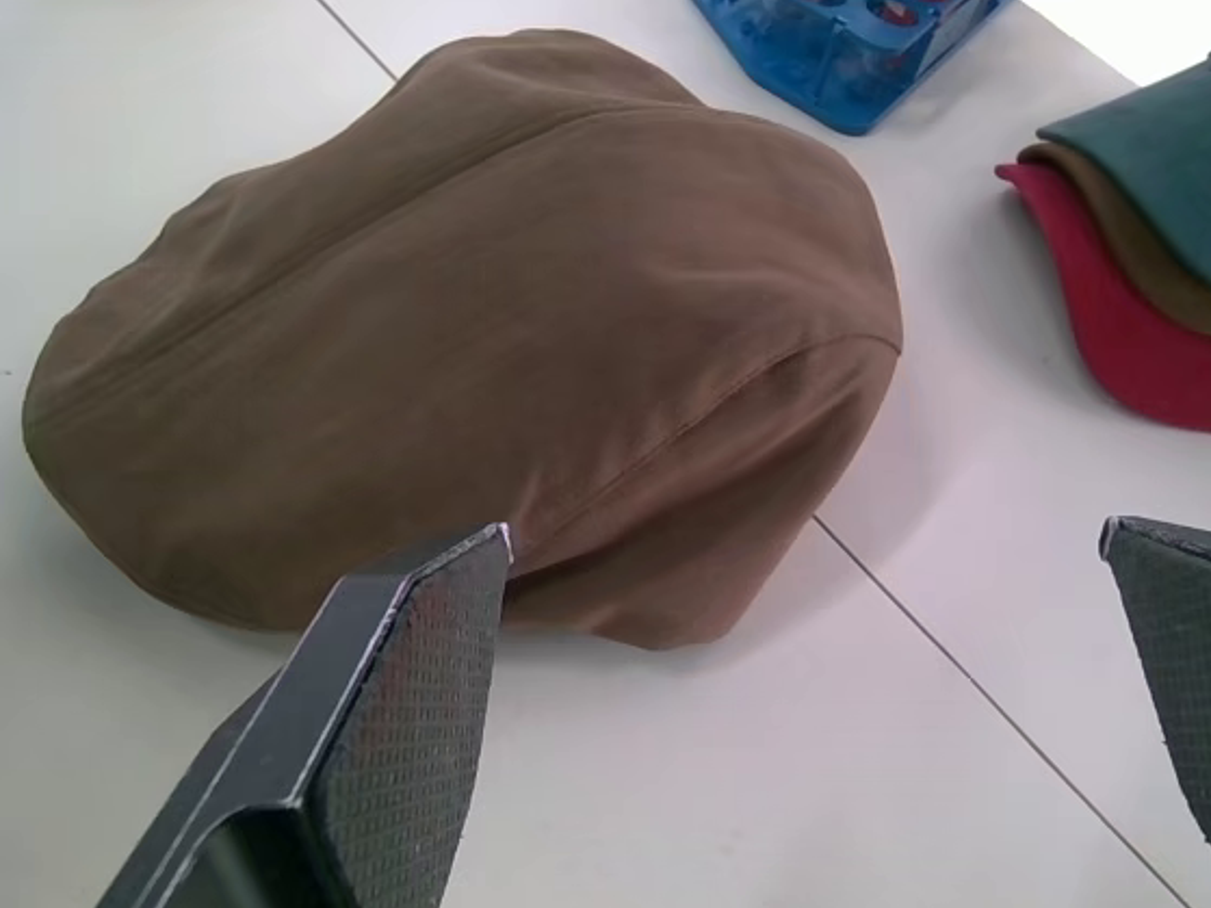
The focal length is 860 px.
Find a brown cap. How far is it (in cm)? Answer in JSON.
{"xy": [566, 300], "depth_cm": 21.0}
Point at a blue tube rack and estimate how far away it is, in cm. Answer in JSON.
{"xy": [845, 50], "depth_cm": 43.1}
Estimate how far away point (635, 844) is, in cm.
22.9
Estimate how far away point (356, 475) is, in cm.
20.6
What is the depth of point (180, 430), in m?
0.213
